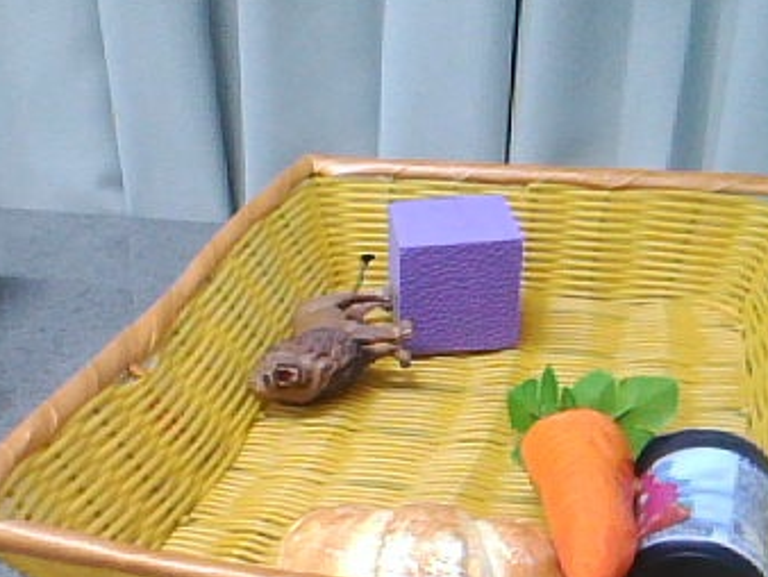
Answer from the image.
Say which is more distant from the camera: the yellow basket or the purple cube. Tell me briefly.
That would be the purple cube.
Say which is more distant from the camera: the brown toy animal at pixel [332, 348] or the toy carrot. Tell me briefly.
That would be the brown toy animal.
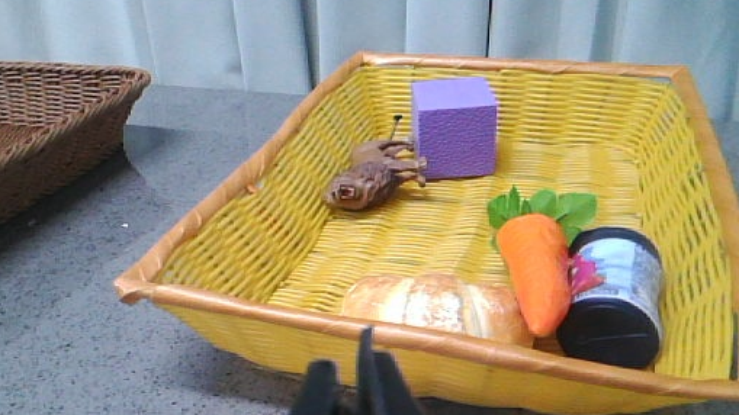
Say which is more distant from the camera: the brown toy animal or the dark jar. Tell me briefly.
That would be the brown toy animal.
Say which is more distant from the camera: the purple cube or the toy carrot. Tell me briefly.
That would be the purple cube.
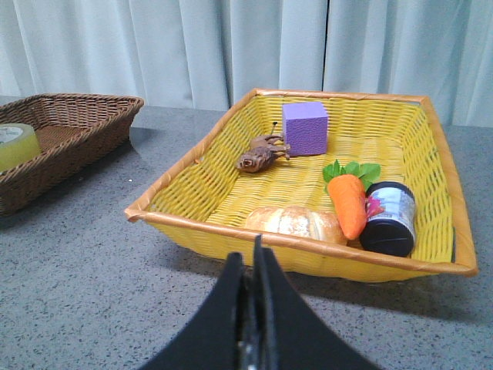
Say which is more distant from the camera: the brown toy animal or the yellow basket. Tell me briefly.
That would be the brown toy animal.
Say which is more distant from the camera: the toy carrot or the dark jar. Tell me briefly.
That would be the toy carrot.
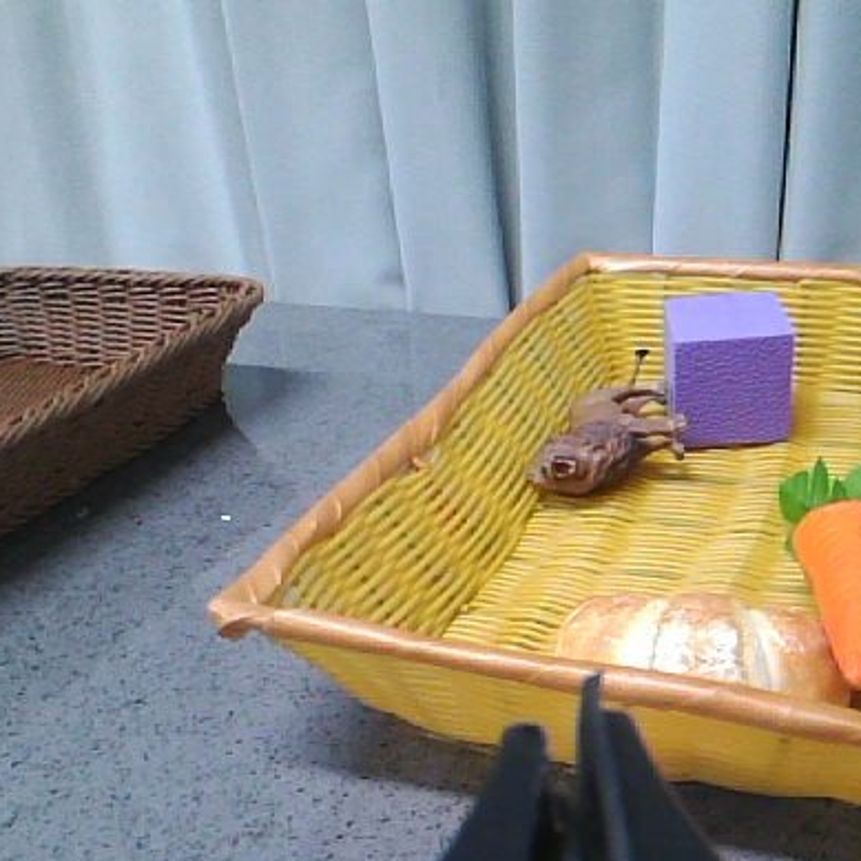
Say which is more distant from the camera: the toy carrot or the bread roll. Tell me briefly.
That would be the toy carrot.
Say which is more distant from the camera: the brown toy animal or the yellow basket. Tell me briefly.
That would be the brown toy animal.
